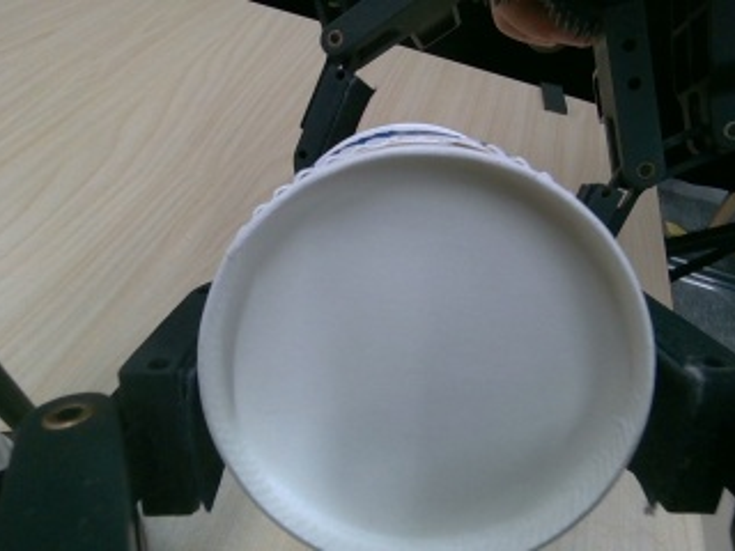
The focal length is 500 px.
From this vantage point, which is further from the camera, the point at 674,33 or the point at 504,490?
the point at 674,33

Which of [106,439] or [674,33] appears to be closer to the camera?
[106,439]

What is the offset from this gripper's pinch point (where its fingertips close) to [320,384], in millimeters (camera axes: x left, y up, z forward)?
(16, -8, -40)

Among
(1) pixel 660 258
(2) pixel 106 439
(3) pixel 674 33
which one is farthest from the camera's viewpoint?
(1) pixel 660 258

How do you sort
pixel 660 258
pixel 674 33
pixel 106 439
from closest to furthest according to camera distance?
pixel 106 439 → pixel 674 33 → pixel 660 258

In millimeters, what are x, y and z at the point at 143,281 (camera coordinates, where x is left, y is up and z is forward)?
(115, -3, 255)

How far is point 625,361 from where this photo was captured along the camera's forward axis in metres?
0.071

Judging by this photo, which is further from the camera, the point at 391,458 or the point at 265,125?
the point at 265,125

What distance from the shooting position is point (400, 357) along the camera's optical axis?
7.3cm

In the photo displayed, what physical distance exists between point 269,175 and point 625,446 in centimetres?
28.4

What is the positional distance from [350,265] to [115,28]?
1.458 feet

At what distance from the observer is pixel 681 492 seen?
72 millimetres

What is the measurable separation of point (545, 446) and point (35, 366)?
0.741 ft

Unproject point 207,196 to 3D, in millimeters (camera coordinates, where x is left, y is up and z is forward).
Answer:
(97, 48, 301)

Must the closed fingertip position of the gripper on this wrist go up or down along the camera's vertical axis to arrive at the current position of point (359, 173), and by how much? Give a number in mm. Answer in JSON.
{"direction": "up", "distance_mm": 21}

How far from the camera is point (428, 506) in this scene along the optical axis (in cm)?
7.5

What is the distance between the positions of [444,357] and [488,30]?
52.4 centimetres

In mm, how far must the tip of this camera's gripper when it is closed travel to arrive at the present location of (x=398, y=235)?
46

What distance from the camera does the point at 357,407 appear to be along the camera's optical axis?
0.074 meters

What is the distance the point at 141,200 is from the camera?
291 mm

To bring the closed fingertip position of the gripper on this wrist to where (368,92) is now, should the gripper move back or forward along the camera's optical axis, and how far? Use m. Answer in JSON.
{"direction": "forward", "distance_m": 0.048}

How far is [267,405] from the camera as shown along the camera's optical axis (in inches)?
2.91

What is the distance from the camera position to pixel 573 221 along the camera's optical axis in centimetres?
6.7

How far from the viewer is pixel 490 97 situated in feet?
1.418

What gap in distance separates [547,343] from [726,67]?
0.102m

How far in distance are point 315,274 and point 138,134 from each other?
31.0 centimetres

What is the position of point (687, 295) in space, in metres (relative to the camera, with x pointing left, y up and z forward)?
(-0.769, -0.047, 1.196)
